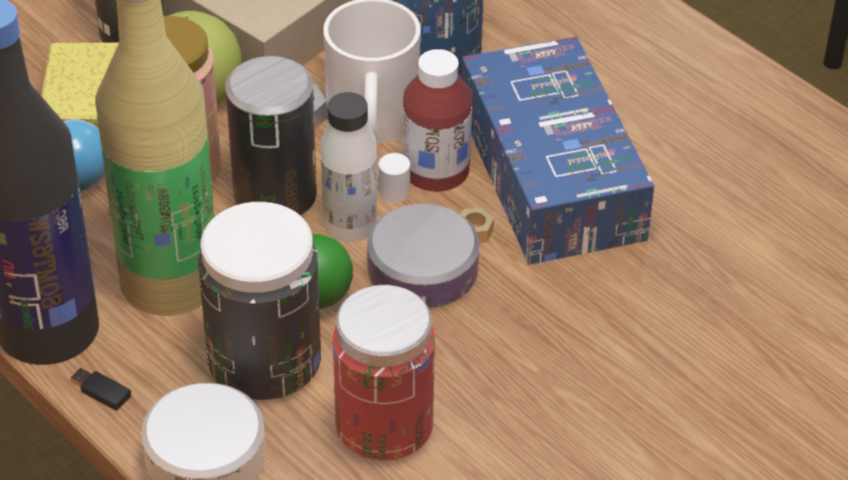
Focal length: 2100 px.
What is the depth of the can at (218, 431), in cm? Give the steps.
Actual span ≈ 8.4 cm
Endpoints: (142, 431), (264, 431)
Span in pixels = 264 - 142 = 122 px
Depth = focal length * actual span / span in pixels = 2100 * 8.4 / 122 = 144.6 cm
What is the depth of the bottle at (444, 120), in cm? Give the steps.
Actual span ≈ 5.2 cm
Endpoints: (403, 120), (470, 120)
Span in pixels = 470 - 403 = 67 px
Depth = focal length * actual span / span in pixels = 2100 * 5.2 / 67 = 163.0 cm
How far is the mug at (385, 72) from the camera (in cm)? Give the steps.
Actual span ≈ 7.4 cm
Endpoints: (325, 72), (418, 72)
Span in pixels = 418 - 325 = 93 px
Depth = focal length * actual span / span in pixels = 2100 * 7.4 / 93 = 167.1 cm
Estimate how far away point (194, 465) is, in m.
1.43
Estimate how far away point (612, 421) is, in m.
1.51
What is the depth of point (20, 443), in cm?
263.0
